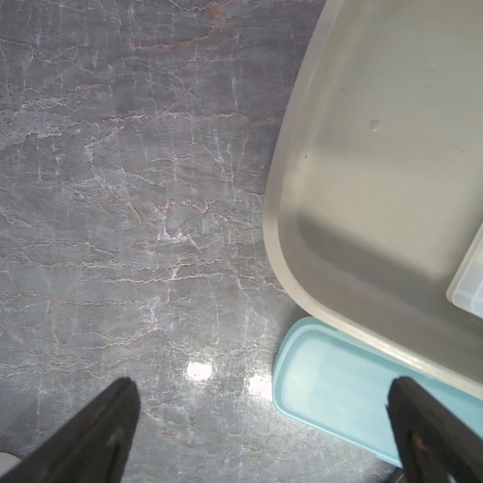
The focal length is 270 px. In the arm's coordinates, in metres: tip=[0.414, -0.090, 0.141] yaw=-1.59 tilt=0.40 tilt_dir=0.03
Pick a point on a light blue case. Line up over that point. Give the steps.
Light blue case: pixel (349, 393)
Going straight down, the gripper lands at: (260, 292)
Error right in the image ≈ 0.069 m
Error up in the image ≈ -0.070 m
Image right, in the arm's axes = (cos(yaw), sin(yaw)) = (cos(-1.59), sin(-1.59)) = (-0.019, -1.000)
Image up, in the arm's axes = (-sin(yaw), cos(yaw)) = (1.000, -0.019)
Move = error right × image right + error up × image up = 0.069 × (-0.019, -1.000) + (-0.070) × (1.000, -0.019) = (-0.071, -0.068) m
New position = tip + move = (0.414, -0.090) + (-0.071, -0.068) = (0.343, -0.158) m
Distance to move = √((-0.071)² + (-0.068)²) = 0.098 m
Lined up before moving (within 0.02 m)? 0.098 ≥ 0.02, so no
